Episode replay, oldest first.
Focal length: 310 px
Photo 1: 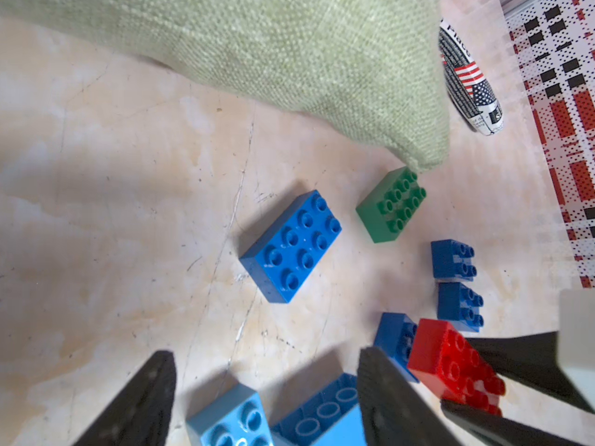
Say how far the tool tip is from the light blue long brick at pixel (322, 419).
4.1 inches

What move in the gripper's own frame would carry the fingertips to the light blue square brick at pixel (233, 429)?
0.6 inches left, 2.7 inches down and 0.7 inches forward

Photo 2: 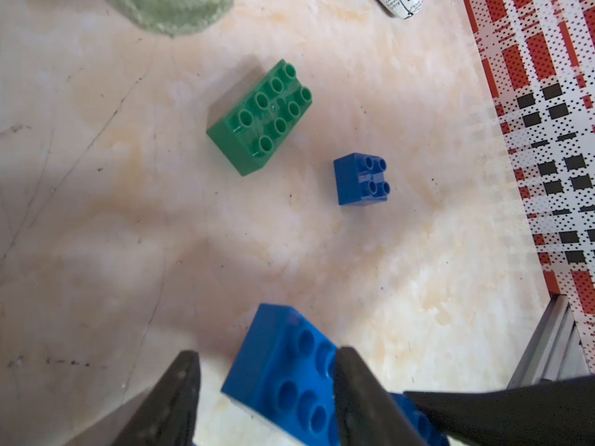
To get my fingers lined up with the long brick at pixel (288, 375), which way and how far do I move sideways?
0.3 inches right

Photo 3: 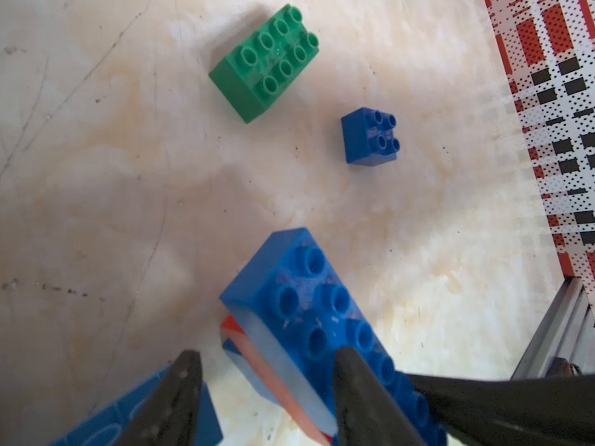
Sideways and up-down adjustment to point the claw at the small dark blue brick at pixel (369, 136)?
2.7 inches right and 0.9 inches up

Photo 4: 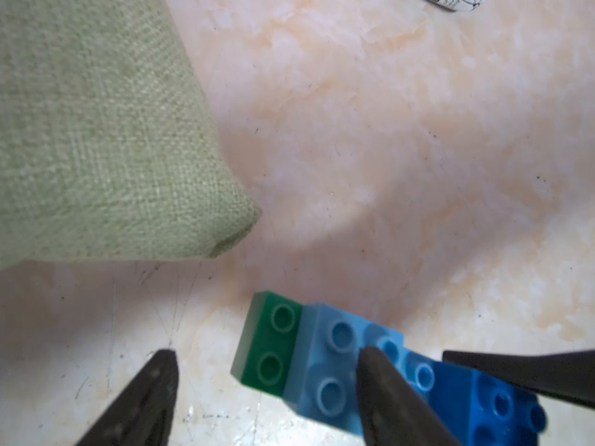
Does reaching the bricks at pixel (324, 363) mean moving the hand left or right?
Right

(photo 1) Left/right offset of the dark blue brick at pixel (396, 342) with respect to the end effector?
3.6 inches right

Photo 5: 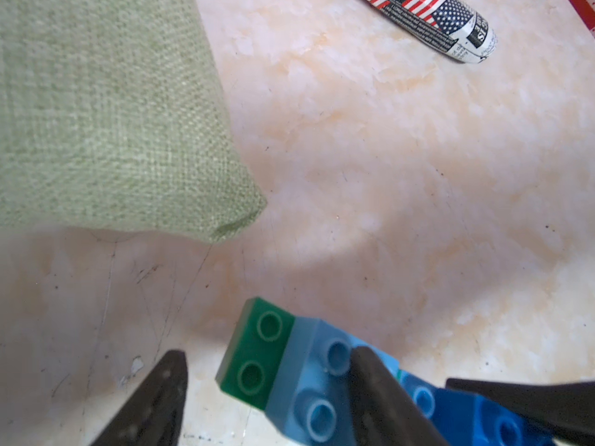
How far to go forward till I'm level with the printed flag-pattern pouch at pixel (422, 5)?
10.0 inches

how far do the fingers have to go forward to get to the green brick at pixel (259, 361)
0.3 inches

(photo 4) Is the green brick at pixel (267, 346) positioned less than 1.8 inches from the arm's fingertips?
Yep

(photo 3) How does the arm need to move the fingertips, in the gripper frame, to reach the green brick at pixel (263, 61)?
0.0 inches left, 2.7 inches up and 4.4 inches forward

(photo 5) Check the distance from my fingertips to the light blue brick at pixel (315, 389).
0.6 inches

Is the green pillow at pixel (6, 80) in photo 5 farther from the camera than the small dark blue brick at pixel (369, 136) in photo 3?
Nope

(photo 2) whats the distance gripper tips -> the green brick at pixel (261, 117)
4.5 inches

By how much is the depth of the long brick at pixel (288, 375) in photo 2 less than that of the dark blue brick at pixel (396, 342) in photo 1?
4.5 inches

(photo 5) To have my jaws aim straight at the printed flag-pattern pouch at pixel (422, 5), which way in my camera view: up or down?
Up

